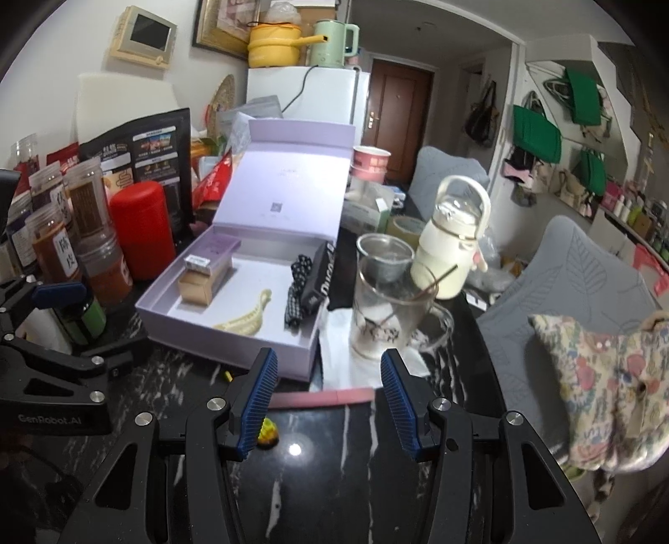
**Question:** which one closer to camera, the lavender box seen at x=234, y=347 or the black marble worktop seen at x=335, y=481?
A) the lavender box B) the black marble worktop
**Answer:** B

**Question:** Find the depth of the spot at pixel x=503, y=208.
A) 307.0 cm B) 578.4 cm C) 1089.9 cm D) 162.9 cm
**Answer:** D

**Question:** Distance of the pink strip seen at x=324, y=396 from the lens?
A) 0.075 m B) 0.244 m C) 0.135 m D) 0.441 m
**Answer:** B

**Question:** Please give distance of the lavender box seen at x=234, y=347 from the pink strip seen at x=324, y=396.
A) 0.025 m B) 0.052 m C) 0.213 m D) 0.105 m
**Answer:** D

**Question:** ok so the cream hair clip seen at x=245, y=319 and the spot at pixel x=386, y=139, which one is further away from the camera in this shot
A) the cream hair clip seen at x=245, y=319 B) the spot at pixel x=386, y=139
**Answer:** B

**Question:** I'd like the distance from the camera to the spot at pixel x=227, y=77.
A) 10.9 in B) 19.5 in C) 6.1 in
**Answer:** B

